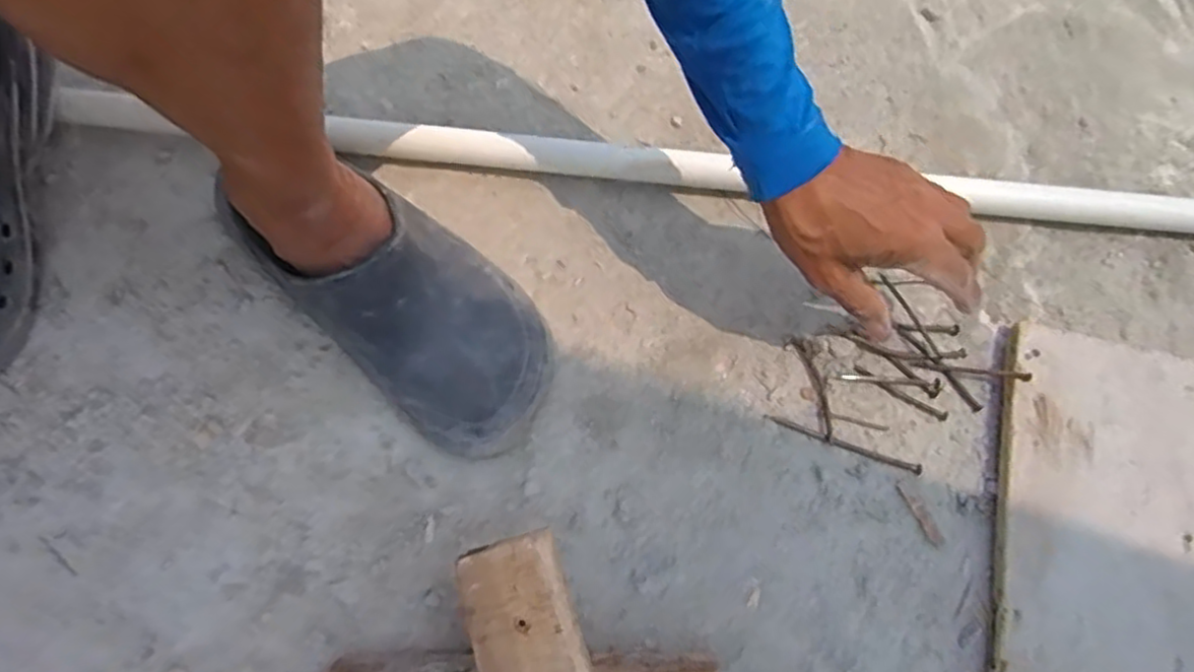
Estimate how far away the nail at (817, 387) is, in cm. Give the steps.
Opposite edges: (796, 337), (830, 440)
Real span ≈ 7.5 cm
Span in pixels = √((830 − 796)² + (440 − 337)²) = 108 px
Focal length ≈ 720 px
Depth = focal length × real span ÷ span in pixels = 720 × 7.5 ÷ 108 = 50.0 cm
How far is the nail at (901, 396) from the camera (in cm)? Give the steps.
Opposite edges: (854, 369), (946, 418)
Real span ≈ 7.3 cm
Span in pixels = √((946 − 854)² + (418 − 369)²) = 104 px
Depth = focal length × real span ÷ span in pixels = 720 × 7.3 ÷ 104 = 50.5 cm
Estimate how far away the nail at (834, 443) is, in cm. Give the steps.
Opposite edges: (766, 418), (921, 471)
Real span ≈ 11.0 cm
Span in pixels = √((921 − 766)² + (471 − 418)²) = 164 px
Depth = focal length × real span ÷ span in pixels = 720 × 11.0 ÷ 164 = 48.3 cm
